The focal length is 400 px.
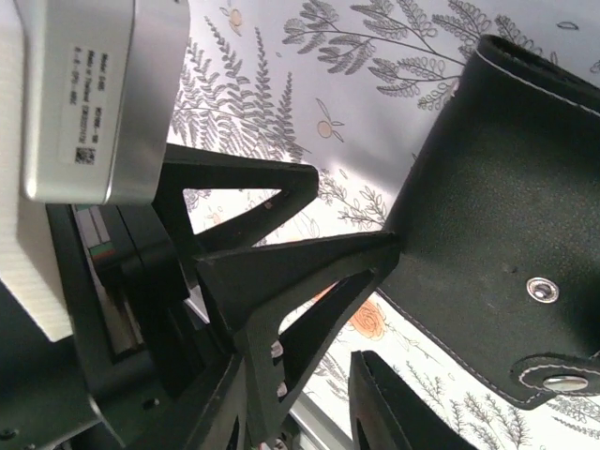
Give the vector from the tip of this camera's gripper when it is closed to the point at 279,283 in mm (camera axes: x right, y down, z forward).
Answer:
(-6, -20, 7)

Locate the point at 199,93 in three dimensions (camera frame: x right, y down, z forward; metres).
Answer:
(-0.062, -0.081, 0.247)

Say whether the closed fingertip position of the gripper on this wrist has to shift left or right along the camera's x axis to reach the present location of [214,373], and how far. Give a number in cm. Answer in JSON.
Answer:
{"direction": "left", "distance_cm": 1.7}

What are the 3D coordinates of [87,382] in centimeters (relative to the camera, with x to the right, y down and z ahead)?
(-4.2, 3.1, 7.8)

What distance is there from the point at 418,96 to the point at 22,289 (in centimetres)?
12.9

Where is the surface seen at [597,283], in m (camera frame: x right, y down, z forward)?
(0.079, 0.016, 0.107)

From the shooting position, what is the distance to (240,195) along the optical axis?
0.260 meters

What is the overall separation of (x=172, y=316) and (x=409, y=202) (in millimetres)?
87

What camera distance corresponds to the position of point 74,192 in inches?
3.05

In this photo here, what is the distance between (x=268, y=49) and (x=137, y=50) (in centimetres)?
12.8

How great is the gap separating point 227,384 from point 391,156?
0.115m

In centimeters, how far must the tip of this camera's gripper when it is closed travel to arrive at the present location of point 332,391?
19.5

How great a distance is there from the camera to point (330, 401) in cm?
27.9

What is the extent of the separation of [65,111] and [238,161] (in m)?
0.087

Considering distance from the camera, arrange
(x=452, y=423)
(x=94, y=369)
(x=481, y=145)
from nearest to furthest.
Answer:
(x=94, y=369)
(x=481, y=145)
(x=452, y=423)

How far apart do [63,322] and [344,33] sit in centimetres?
13.4

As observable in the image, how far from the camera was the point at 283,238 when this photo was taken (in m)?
0.241

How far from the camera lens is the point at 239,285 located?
96 mm

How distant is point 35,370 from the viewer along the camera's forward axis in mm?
97

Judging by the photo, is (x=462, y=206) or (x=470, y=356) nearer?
(x=462, y=206)

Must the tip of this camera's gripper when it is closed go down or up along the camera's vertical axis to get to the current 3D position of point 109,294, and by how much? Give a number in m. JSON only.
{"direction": "up", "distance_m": 0.018}

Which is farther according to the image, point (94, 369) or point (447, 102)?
point (447, 102)

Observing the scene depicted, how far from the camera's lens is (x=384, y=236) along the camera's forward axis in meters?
0.139

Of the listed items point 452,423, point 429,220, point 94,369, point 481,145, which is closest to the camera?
point 94,369

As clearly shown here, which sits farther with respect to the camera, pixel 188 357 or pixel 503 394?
pixel 503 394

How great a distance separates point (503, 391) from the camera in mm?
145

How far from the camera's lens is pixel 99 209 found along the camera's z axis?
0.111 m
